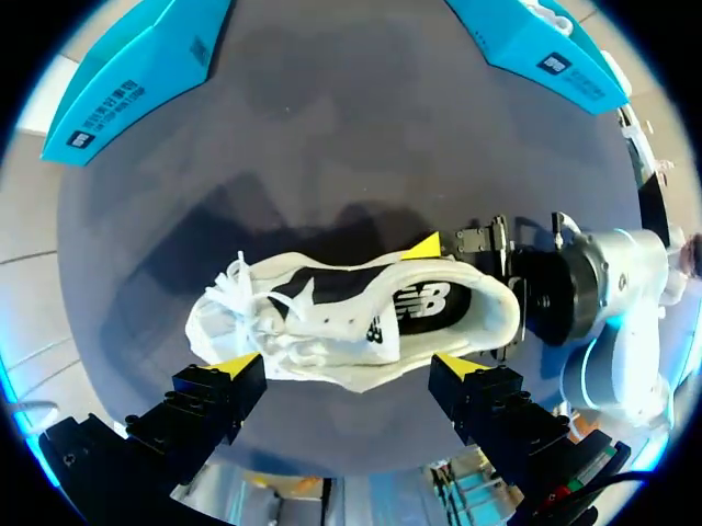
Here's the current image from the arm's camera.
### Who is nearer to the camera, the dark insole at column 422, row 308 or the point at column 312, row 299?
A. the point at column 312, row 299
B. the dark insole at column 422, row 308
A

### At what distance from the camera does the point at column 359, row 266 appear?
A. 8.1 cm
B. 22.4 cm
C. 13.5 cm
B

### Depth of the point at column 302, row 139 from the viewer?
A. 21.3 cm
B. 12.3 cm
A

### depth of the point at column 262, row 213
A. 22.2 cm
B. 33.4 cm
A

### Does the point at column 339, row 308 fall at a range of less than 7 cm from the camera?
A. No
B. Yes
A

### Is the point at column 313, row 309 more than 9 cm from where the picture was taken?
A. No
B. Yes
B

